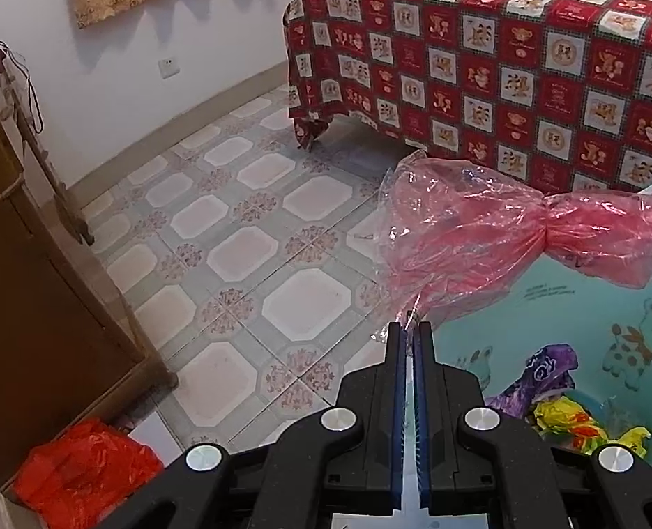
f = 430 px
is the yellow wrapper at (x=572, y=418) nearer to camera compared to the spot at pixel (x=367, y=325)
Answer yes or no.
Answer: Yes.
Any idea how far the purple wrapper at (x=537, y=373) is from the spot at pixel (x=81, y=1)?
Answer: The purple wrapper at (x=537, y=373) and the spot at pixel (x=81, y=1) sit about 186.9 cm from each other.
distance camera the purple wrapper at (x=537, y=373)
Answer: The purple wrapper at (x=537, y=373) lies at roughly 34.0 cm from the camera.
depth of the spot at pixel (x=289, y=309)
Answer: The camera is separated from the spot at pixel (x=289, y=309) by 106.3 cm.
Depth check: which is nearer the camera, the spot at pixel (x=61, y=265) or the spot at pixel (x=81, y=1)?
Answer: Between the spot at pixel (x=61, y=265) and the spot at pixel (x=81, y=1), the one that comes first in depth is the spot at pixel (x=61, y=265).
